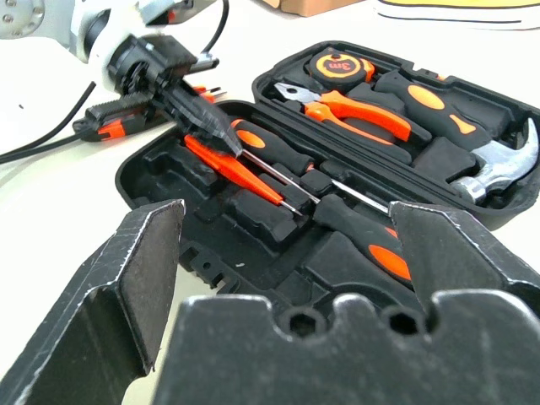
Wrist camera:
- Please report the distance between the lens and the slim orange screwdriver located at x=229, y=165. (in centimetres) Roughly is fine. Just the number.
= 25
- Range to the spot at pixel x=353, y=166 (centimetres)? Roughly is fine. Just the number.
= 25
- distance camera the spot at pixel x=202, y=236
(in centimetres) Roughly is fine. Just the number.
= 24
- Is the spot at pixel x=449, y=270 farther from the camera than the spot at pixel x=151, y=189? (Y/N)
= N.
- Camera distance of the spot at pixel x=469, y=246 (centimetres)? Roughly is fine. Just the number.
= 7
